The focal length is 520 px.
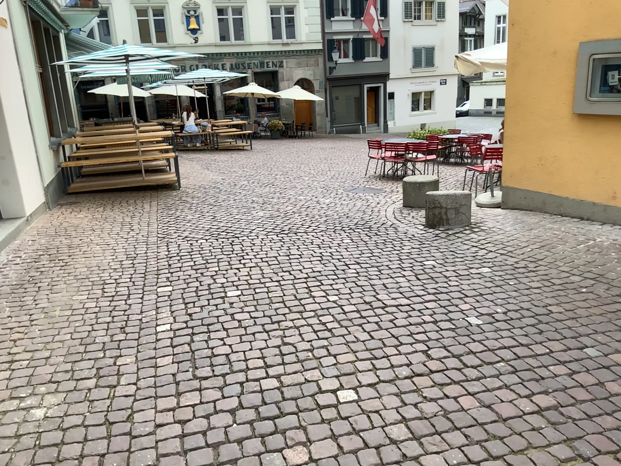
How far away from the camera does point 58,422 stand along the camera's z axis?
2363mm

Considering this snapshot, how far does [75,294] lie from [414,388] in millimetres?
2743

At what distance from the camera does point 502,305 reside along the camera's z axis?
3494mm

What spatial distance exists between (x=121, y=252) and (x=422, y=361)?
10.8 ft

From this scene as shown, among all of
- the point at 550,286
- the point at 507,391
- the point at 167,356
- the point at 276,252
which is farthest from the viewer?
the point at 276,252

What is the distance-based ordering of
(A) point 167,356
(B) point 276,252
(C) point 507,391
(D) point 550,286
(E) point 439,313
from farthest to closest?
(B) point 276,252
(D) point 550,286
(E) point 439,313
(A) point 167,356
(C) point 507,391

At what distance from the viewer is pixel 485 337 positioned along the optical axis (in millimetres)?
3041

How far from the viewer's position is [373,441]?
217cm

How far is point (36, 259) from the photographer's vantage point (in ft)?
16.2

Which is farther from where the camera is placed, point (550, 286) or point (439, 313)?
point (550, 286)

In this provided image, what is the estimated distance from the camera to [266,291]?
391 cm

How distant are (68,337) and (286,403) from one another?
161 cm

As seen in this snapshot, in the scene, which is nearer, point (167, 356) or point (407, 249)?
point (167, 356)

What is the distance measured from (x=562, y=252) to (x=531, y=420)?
2.84 metres

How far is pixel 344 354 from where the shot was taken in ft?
9.53

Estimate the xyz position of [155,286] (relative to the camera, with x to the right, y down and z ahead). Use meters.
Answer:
(-1.19, 0.42, 4.09)

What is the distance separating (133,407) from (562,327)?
2.50 m

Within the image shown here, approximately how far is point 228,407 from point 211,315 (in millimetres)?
1129

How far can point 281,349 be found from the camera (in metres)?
2.99

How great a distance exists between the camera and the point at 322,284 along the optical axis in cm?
403

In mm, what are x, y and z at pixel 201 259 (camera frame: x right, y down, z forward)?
(-949, 241, 4715)

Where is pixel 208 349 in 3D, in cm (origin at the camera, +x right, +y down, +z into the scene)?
(-57, 68, 304)

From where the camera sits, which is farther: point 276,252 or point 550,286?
point 276,252
